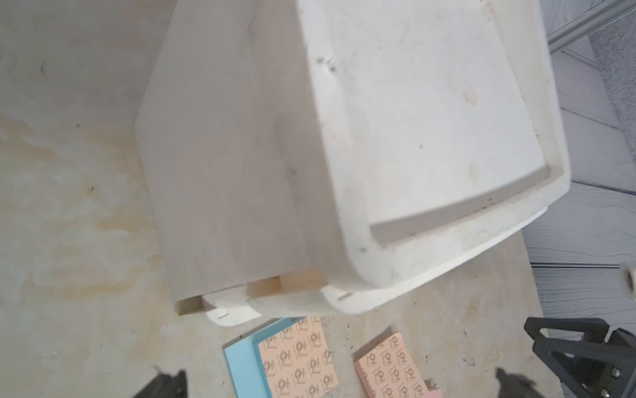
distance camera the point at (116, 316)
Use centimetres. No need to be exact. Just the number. 29
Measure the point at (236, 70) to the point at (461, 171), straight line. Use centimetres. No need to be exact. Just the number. 14
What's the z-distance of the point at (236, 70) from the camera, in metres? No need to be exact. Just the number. 0.17
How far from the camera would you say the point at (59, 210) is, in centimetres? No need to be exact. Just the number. 29
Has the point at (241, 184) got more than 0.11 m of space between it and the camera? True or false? true
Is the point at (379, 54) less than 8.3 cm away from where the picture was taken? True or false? false
